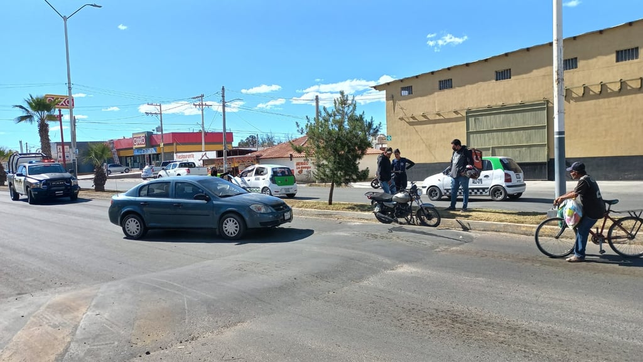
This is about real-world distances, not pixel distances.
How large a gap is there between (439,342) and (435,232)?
17.5ft

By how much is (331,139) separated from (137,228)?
19.3 feet

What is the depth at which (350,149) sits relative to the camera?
12930 millimetres

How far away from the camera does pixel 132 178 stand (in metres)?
50.9

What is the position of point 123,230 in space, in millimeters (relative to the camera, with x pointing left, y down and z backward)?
(4585, 1141, -9969)

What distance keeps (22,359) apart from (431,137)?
29506mm

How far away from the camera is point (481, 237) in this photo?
28.1ft

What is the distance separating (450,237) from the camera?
8.54 metres

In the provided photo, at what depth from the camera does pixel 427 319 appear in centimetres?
442

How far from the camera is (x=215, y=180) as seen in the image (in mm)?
10031

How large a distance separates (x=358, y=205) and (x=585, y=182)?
309 inches

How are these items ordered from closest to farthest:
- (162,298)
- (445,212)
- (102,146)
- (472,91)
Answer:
(162,298) → (445,212) → (472,91) → (102,146)

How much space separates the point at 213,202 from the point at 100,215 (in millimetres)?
7224

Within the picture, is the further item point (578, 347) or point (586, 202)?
point (586, 202)

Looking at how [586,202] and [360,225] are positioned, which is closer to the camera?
[586,202]

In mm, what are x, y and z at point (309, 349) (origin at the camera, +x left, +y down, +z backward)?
(103, 1495, -3834)

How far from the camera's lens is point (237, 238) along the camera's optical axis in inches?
355

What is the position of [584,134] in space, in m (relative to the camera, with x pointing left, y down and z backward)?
(-15.04, -2.68, -24.66)

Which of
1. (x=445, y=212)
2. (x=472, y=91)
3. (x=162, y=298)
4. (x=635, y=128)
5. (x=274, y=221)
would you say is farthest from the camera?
(x=472, y=91)

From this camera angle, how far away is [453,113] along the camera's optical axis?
29.9 metres

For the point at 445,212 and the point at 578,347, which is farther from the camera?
the point at 445,212

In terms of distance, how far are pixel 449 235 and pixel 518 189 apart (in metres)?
7.59

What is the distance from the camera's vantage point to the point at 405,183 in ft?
39.1
